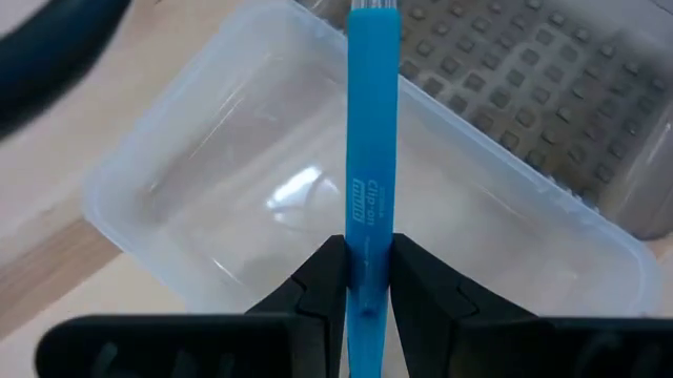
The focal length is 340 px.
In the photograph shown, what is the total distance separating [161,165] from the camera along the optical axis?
0.181 meters

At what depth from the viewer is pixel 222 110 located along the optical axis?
188 millimetres

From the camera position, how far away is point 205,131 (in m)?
0.185

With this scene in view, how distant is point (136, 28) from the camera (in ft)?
0.646

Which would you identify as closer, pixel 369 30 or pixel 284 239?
pixel 369 30

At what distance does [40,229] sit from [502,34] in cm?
27.6

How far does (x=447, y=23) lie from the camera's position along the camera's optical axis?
201 mm

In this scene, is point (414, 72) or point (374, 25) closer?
point (374, 25)

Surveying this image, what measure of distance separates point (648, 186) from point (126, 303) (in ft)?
0.931

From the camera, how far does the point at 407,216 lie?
179 millimetres

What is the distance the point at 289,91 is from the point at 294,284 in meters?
0.141

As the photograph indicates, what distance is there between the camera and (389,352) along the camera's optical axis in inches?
6.55

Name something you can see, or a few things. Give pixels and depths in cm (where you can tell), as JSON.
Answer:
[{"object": "blue pen", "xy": [370, 158], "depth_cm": 8.6}, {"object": "clear supply box", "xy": [210, 158]}]

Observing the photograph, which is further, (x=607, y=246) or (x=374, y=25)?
(x=607, y=246)

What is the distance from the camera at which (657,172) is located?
7.45 inches

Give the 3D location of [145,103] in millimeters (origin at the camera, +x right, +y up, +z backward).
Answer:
(-107, 50, -188)

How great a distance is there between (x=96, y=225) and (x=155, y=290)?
0.047 m

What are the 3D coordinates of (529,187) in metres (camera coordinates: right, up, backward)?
(0.102, 0.003, -0.181)
